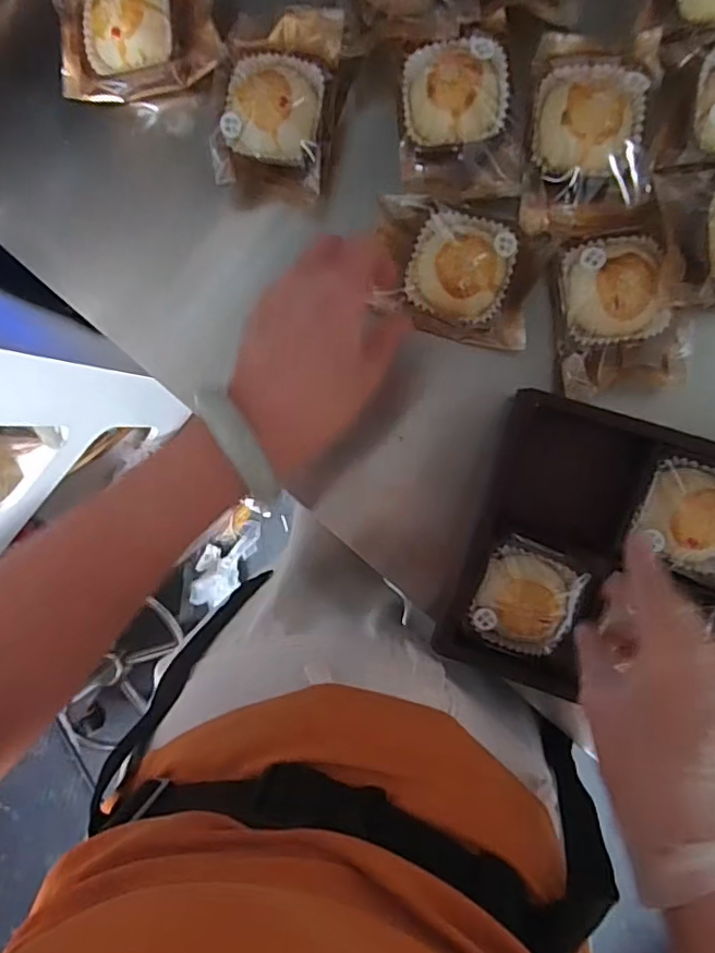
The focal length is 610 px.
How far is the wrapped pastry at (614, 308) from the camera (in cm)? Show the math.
Edges: (621, 236), (621, 390)
Physical size ≈ 9.7 cm
Apparent size = 390 - 236 = 154 px
Distance from the camera = focal length * physical size / apparent size = 610 * 9.7 / 154 = 38.4 cm
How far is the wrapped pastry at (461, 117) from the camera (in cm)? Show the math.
Edges: (462, 36), (462, 201)
Physical size ≈ 10.6 cm
Apparent size = 201 - 36 = 165 px
Distance from the camera = focal length * physical size / apparent size = 610 * 10.6 / 165 = 39.2 cm
